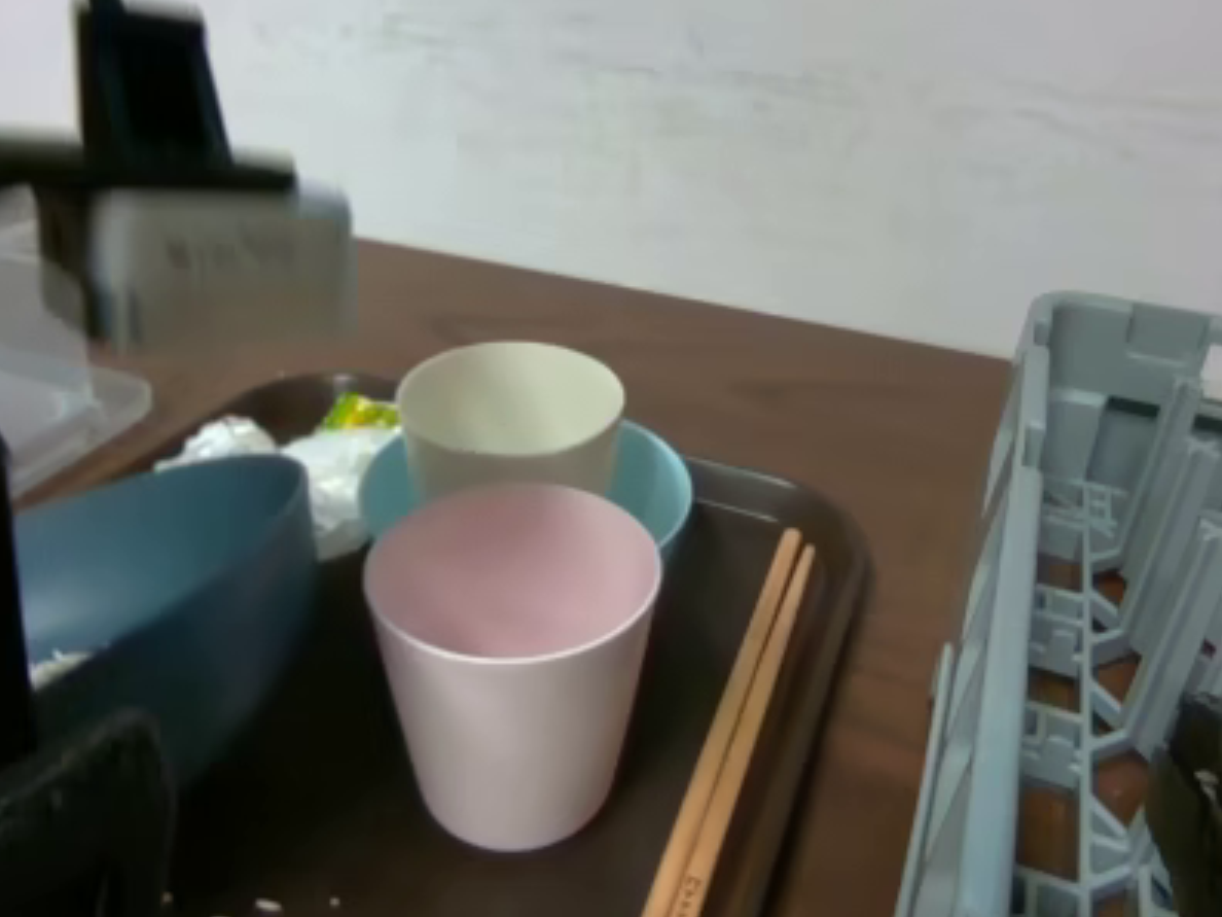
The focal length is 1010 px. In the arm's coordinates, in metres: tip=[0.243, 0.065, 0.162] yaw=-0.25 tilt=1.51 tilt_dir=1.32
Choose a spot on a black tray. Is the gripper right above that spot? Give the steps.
Black tray: at (316, 841)
Where the gripper would land: below the picture
Gap right in the picture ~ -0.089 m
Gap up in the picture ~ 0.126 m
Picture right, in the arm's axes = (cos(yaw), sin(yaw)) = (cos(-0.25), sin(-0.25)) = (0.969, -0.247)
Picture up, in the arm's axes = (-sin(yaw), cos(yaw)) = (0.247, 0.969)
Move = gap right * picture right + gap up * picture up = -0.089 * (0.969, -0.247) + 0.126 * (0.247, 0.969) = (-0.055, 0.144) m
Goal = tip + move = (0.243, 0.065) + (-0.055, 0.144) = (0.188, 0.209) m
Distance to move = sqrt((-0.055)**2 + 0.144**2) = 0.154 m
Lined up (within 0.02 m)? 0.154 >= 0.02, so no
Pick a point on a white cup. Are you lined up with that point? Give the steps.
White cup: at (513, 402)
Where the gripper would land: below the picture
Gap right in the picture ~ -0.045 m
Gap up in the picture ~ 0.250 m
Picture right, in the arm's axes = (cos(yaw), sin(yaw)) = (cos(-0.25), sin(-0.25)) = (0.969, -0.247)
Picture up, in the arm's axes = (-sin(yaw), cos(yaw)) = (0.247, 0.969)
Move = gap right * picture right + gap up * picture up = -0.045 * (0.969, -0.247) + 0.250 * (0.247, 0.969) = (0.018, 0.253) m
Goal = tip + move = (0.243, 0.065) + (0.018, 0.253) = (0.261, 0.318) m
Distance to move = sqrt(0.018**2 + 0.253**2) = 0.254 m
Lined up (within 0.02 m)? 0.254 >= 0.02, so no
